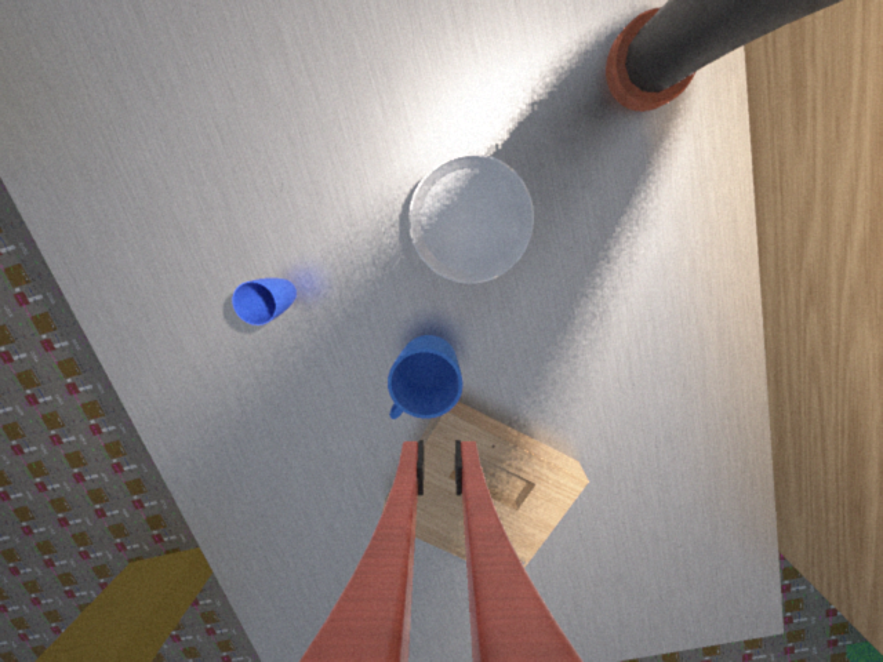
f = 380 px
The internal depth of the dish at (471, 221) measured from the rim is 0.036 m.
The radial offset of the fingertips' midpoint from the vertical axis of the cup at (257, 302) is 0.212 m.
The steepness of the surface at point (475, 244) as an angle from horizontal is 0°.
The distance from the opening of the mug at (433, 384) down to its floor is 0.068 m.
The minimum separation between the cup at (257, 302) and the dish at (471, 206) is 0.160 m.
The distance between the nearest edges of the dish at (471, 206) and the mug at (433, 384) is 0.077 m.
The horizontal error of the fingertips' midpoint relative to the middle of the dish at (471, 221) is 0.104 m.
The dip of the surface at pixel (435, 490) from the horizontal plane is 0°.
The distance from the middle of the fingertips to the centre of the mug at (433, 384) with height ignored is 0.084 m.
